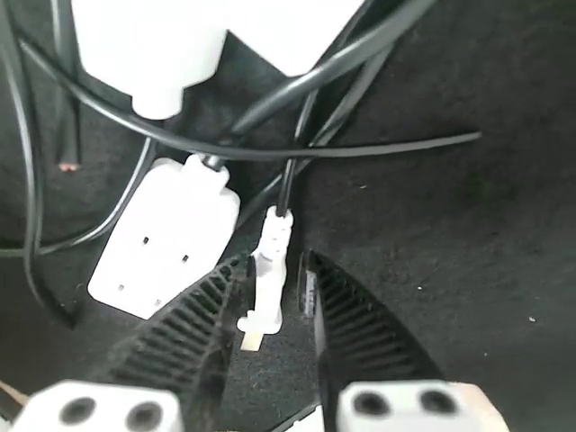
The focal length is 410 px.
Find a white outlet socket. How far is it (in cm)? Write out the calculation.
Location: (166, 234)
Edges: (122, 215), (216, 261)
Size in pixels = √((216 - 122)² + (261 - 215)²) = 105 px
True size ≈ 2.9 cm
Depth = focal length × true size / size in pixels = 410 × 2.9 / 105 = 11.3 cm
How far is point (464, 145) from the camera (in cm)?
11.8
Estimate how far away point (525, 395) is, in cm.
17.7
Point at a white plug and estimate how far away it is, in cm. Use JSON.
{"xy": [271, 241], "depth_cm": 11.8}
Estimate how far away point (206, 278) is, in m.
0.112
